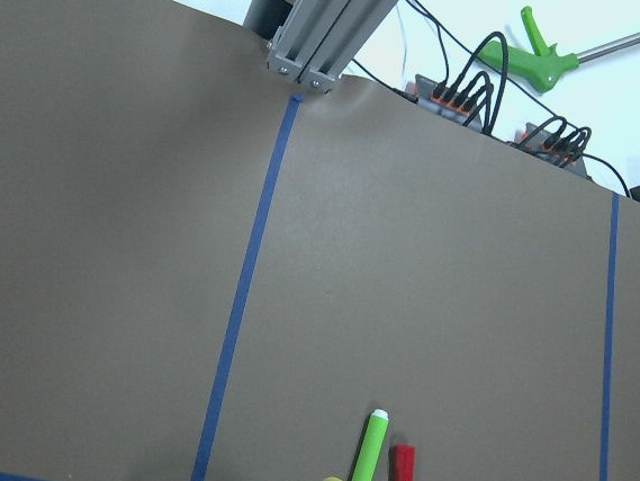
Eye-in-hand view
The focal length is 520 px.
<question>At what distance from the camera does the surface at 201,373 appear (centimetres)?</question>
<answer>40.4cm</answer>
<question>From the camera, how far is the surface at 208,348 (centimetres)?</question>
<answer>41.0cm</answer>
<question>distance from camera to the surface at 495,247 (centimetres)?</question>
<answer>53.4cm</answer>
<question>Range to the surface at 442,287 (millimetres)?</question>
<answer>501mm</answer>
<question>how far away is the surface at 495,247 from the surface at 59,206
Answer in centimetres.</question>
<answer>40.4cm</answer>
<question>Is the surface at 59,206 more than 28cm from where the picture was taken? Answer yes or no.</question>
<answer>yes</answer>
